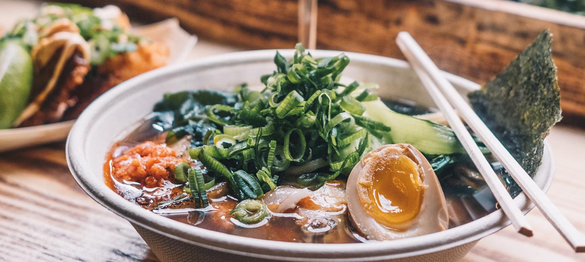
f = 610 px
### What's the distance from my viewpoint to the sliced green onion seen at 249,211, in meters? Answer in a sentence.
From the viewpoint of this photo, the sliced green onion seen at 249,211 is 0.29 meters away.

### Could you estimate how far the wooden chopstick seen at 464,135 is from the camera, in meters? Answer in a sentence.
The distance between the lens and the wooden chopstick seen at 464,135 is 0.30 meters.

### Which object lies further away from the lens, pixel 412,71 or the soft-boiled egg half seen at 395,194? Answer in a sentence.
Of pixel 412,71 and the soft-boiled egg half seen at 395,194, the one farther from the camera is pixel 412,71.

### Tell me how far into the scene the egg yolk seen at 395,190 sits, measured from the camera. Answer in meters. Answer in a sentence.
The camera's distance to the egg yolk seen at 395,190 comes out to 0.28 meters.

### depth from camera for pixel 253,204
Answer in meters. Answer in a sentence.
The camera sees pixel 253,204 at a depth of 0.29 meters.

